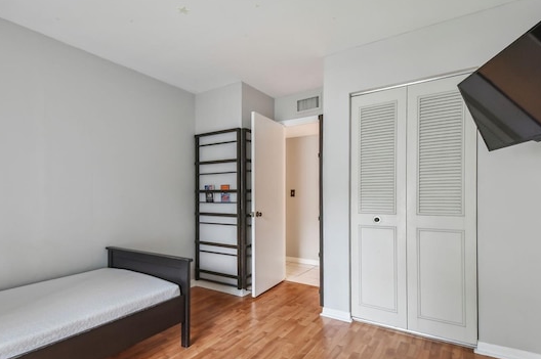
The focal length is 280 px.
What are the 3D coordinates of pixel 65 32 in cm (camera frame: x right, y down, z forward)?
(-172, -123, 233)

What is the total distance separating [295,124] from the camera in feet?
12.6

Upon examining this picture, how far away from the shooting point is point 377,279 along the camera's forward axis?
253 cm

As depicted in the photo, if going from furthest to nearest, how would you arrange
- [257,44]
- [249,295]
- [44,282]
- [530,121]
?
[249,295] → [257,44] → [44,282] → [530,121]

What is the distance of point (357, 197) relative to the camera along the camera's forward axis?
264 cm

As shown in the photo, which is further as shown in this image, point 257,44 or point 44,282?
point 257,44

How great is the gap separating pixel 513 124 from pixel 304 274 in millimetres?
3231

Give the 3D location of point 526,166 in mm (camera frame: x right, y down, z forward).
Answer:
(1799, -92, 1999)

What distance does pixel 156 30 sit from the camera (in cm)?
233

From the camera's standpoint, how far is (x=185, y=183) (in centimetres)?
362

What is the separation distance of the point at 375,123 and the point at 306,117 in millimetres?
1286

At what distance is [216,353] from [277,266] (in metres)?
1.63

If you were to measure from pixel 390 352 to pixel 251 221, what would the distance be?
6.13 ft

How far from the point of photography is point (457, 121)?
2244 millimetres

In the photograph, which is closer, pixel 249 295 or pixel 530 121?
pixel 530 121

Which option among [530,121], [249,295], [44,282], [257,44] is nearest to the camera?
[530,121]

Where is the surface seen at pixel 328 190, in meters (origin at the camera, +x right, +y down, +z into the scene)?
(0.57, 0.11, 2.77)

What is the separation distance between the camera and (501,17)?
6.85 ft

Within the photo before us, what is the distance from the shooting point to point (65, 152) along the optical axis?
2.45 meters

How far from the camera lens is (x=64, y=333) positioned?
5.03 ft

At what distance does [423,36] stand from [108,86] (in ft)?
9.73

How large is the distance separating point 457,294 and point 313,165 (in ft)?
9.80
